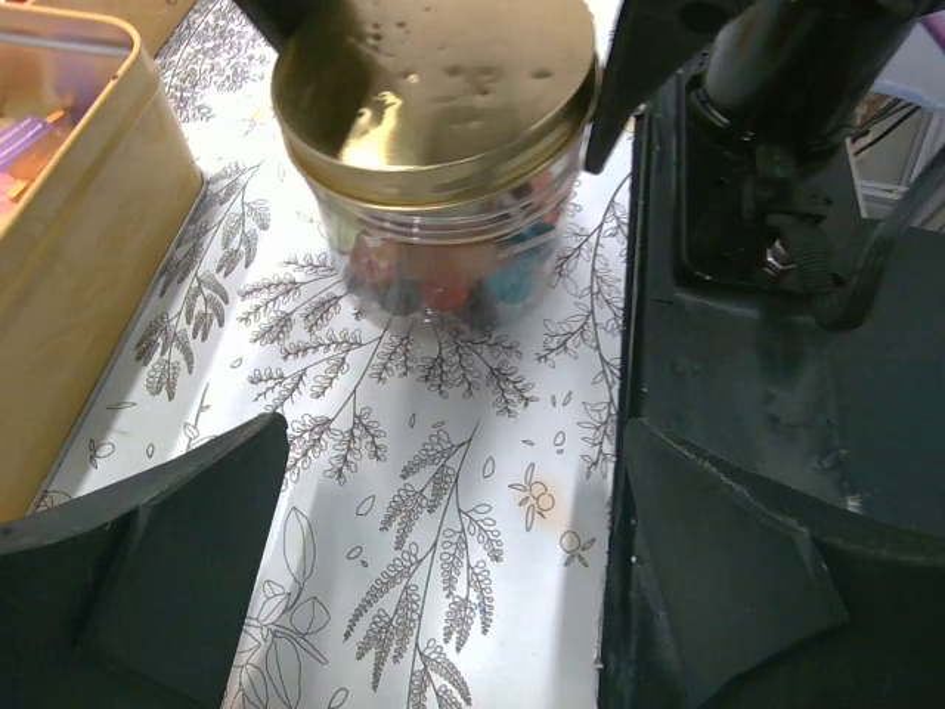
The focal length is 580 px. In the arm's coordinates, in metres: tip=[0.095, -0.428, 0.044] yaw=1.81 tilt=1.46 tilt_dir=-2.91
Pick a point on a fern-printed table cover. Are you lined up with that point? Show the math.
Fern-printed table cover: at (431, 576)
Where the gripper would land, going straight down: (452, 467)
Offset right in the picture ~ -0.004 m
Offset up in the picture ~ -0.031 m
Picture right, in the arm's axes = (cos(yaw), sin(yaw)) = (cos(1.81), sin(1.81)) = (-0.237, 0.972)
Picture up, in the arm's axes = (-sin(yaw), cos(yaw)) = (-0.972, -0.237)
Move = offset right * picture right + offset up * picture up = -0.004 * (-0.237, 0.972) + (-0.031) * (-0.972, -0.237) = (0.031, 0.003) m
Target = tip + move = (0.095, -0.428) + (0.031, 0.003) = (0.126, -0.425) m
Length of the move = sqrt(0.031**2 + 0.003**2) = 0.031 m
Lined up (within 0.02 m)? 0.031 >= 0.02, so no
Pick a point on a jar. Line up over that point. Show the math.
Jar: at (434, 118)
Where the gripper would land, going straight down: (452, 467)
Offset right in the picture ~ -0.008 m
Offset up in the picture ~ 0.052 m
Picture right, in the arm's axes = (cos(yaw), sin(yaw)) = (cos(1.81), sin(1.81)) = (-0.237, 0.972)
Picture up, in the arm's axes = (-sin(yaw), cos(yaw)) = (-0.972, -0.237)
Move = offset right * picture right + offset up * picture up = -0.008 * (-0.237, 0.972) + 0.052 * (-0.972, -0.237) = (-0.049, -0.020) m
Target = tip + move = (0.095, -0.428) + (-0.049, -0.020) = (0.046, -0.448) m
Length of the move = sqrt((-0.049)**2 + (-0.020)**2) = 0.053 m
Lined up to begin with (within 0.02 m)? 0.053 >= 0.02, so no
